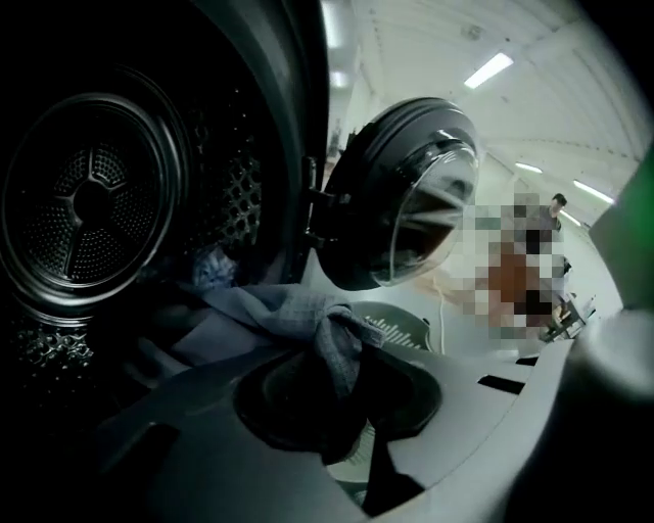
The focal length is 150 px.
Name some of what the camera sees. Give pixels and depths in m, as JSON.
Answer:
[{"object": "bluish cloth", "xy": [209, 269], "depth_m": 0.254}]

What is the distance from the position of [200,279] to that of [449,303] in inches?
44.70

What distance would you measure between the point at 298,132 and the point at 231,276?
1.016 ft

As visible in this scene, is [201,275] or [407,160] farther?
[201,275]

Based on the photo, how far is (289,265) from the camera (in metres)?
0.244

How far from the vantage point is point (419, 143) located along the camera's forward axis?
0.497 ft

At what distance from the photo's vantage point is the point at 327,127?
136 millimetres

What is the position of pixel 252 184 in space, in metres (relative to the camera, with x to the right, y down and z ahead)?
(-0.165, -0.164, 0.292)

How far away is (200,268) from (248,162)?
23.4 cm

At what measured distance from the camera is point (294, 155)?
0.421ft

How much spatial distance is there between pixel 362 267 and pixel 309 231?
0.359 feet

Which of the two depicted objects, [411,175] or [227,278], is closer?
[411,175]

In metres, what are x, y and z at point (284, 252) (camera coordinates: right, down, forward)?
(-0.067, -0.012, 0.224)

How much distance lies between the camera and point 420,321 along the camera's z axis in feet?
1.034

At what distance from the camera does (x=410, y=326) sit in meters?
0.339

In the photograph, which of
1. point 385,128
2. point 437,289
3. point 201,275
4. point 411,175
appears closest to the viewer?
point 385,128

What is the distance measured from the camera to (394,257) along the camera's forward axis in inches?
9.43

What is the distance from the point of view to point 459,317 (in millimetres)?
716
